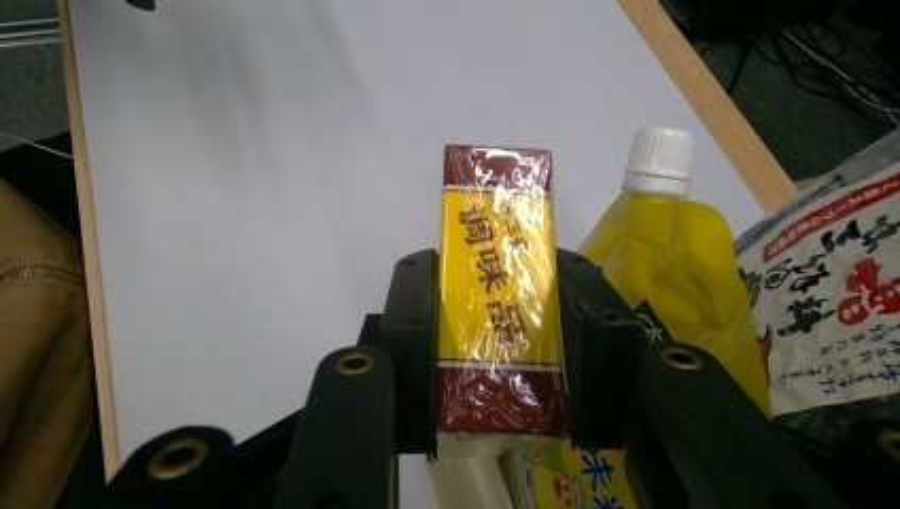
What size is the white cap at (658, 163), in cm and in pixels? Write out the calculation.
Actual size ≈ 2.1 cm
Opposite edges: (654, 195), (663, 129)
Apparent size = sqrt((663 - 654)^2 + (195 - 129)^2) = 67 px
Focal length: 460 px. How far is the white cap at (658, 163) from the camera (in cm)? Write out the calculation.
Depth = focal length * actual size / apparent size = 460 * 2.1 / 67 = 14.4 cm
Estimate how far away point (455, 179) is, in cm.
10.5
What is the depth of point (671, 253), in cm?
13.6
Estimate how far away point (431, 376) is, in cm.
7.6
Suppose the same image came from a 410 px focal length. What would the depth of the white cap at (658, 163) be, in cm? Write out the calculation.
Depth = focal length * actual size / apparent size = 410 * 2.1 / 67 = 12.9 cm
